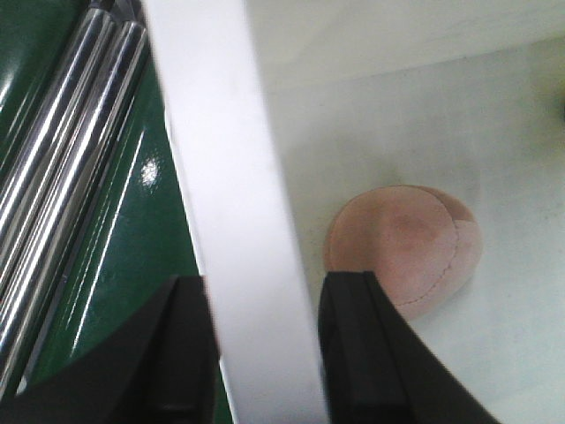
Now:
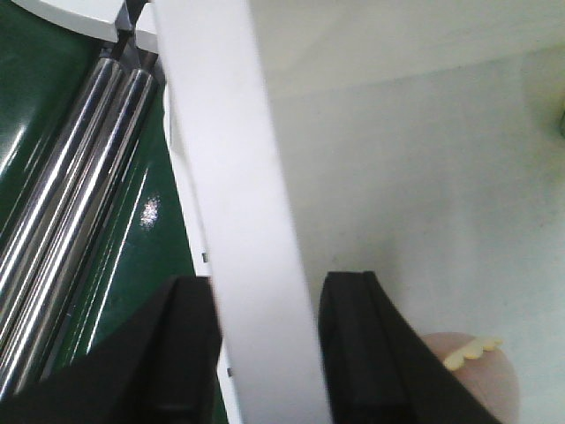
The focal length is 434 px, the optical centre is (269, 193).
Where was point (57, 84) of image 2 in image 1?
[42, 37]
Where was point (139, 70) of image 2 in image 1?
[133, 22]
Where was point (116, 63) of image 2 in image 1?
[106, 14]
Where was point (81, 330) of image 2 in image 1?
[73, 306]
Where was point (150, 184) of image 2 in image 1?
[145, 150]
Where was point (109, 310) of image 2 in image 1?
[101, 287]
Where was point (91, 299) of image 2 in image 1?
[83, 273]
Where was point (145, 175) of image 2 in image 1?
[139, 141]
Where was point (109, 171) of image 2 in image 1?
[101, 136]
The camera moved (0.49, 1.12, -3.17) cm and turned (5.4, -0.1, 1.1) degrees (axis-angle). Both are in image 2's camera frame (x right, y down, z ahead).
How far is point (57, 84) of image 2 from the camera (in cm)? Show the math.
In image 1: (42, 37)
Lens distortion: small
Corrected for the turn = (42, 37) rotated by (-5.4, 0.1, -1.1) degrees = (47, 86)
Shift in x = 47 - 57 = -10 px
Pixels from centre = 47 - 269 = -222 px
Depth = (focal length * move right - pixels from centre * move ahead) / shift = (434 * 0.49 - (-222) * (-3.17)) / (-10) = (212.66 - 703.74) / (-10) = -491.08 / (-10) = 49.1 cm
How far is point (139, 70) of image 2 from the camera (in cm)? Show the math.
In image 1: (133, 22)
Lens distortion: small
Corrected for the turn = (133, 22) rotated by (-5.4, 0.1, -1.1) degrees = (135, 70)
Shift in x = 135 - 139 = -4 px, too small to triangulate
Estimated depth: about 52.2 cm
